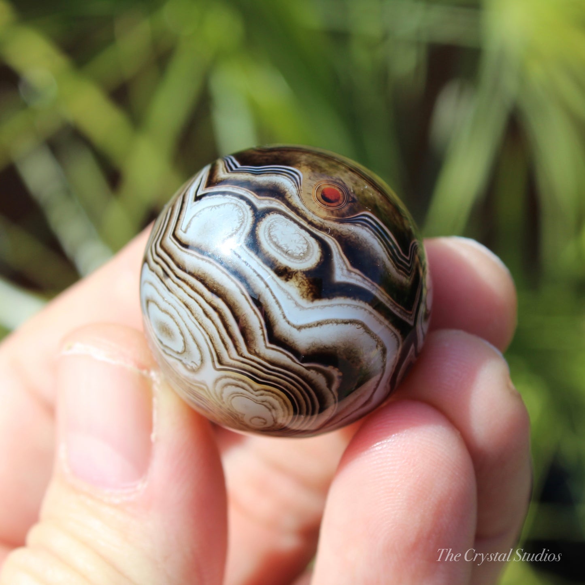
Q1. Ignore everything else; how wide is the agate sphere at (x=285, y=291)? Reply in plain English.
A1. About 3.2 cm.

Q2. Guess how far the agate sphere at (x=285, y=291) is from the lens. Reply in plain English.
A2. Approximately 9.7 cm.

